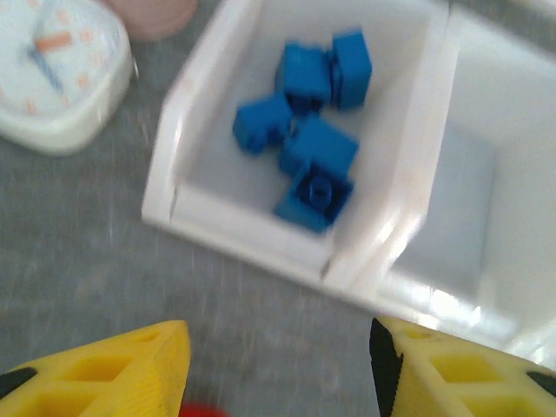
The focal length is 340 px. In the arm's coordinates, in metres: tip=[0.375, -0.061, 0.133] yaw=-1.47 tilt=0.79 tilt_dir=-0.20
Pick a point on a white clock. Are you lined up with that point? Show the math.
White clock: pixel (56, 78)
Where the gripper would land, going straight down: (224, 323)
Offset right in the image ≈ -0.102 m
Offset up in the image ≈ 0.131 m
Image right, in the arm's axes = (cos(yaw), sin(yaw)) = (cos(-1.47), sin(-1.47)) = (0.101, -0.995)
Image up, in the arm's axes = (-sin(yaw), cos(yaw)) = (0.995, 0.101)
Move = offset right * image right + offset up * image up = -0.102 * (0.101, -0.995) + 0.131 * (0.995, 0.101) = (0.120, 0.115) m
Goal = tip + move = (0.375, -0.061) + (0.120, 0.115) = (0.495, 0.054) m
Distance to move = sqrt(0.120^2 + 0.115^2) = 0.166 m
Lined up (within 0.02 m)? 0.166 >= 0.02, so no
